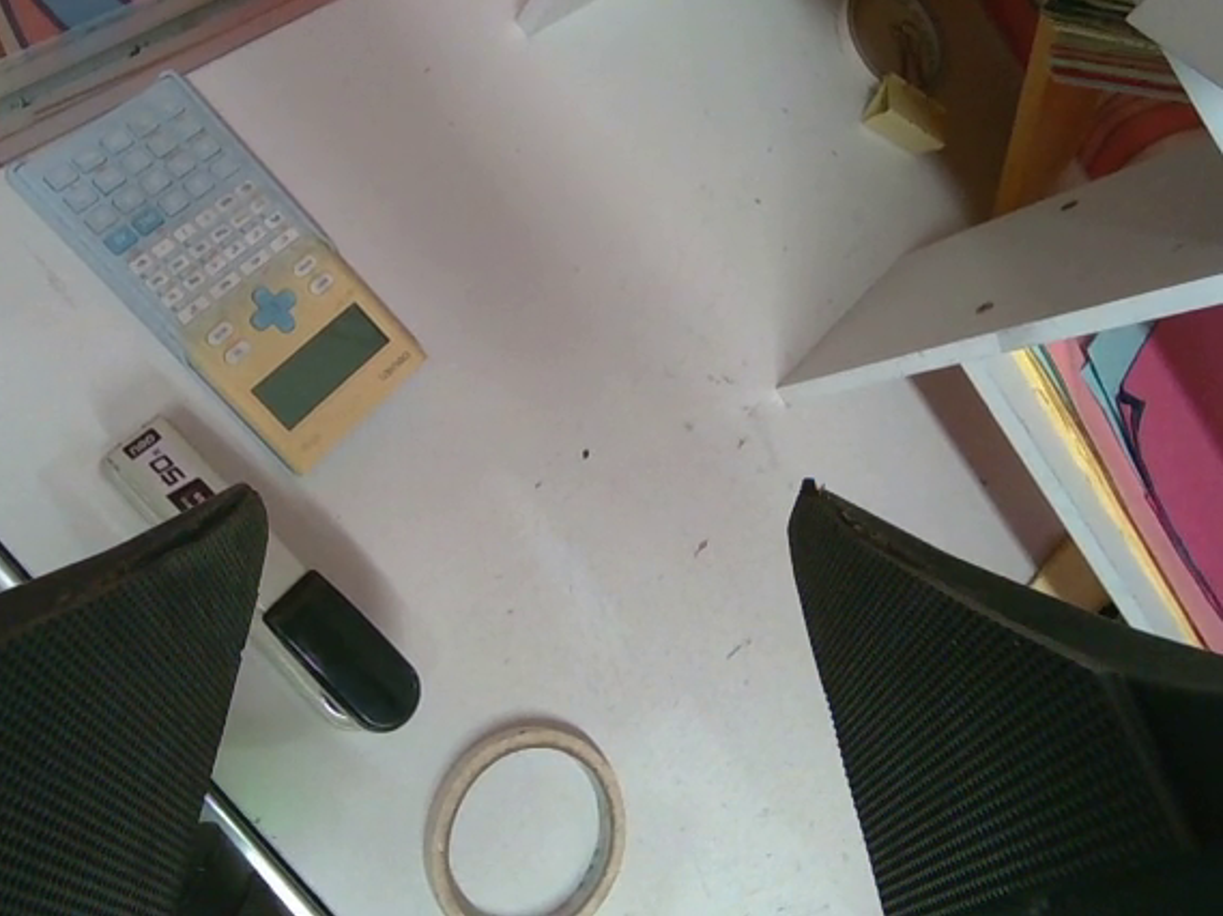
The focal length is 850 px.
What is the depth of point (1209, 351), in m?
0.422
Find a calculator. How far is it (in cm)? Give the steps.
Location: (151, 190)
Edges: (91, 124), (364, 416)
Size in pixels = √((364 - 91)² + (416 - 124)²) = 400 px
Actual size ≈ 16.0 cm
Distance = focal length × actual size / size in pixels = 850 × 16.0 / 400 = 34.0 cm
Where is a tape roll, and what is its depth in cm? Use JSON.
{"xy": [531, 736], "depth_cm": 37.8}
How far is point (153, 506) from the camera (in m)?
0.302
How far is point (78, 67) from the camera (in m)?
0.387
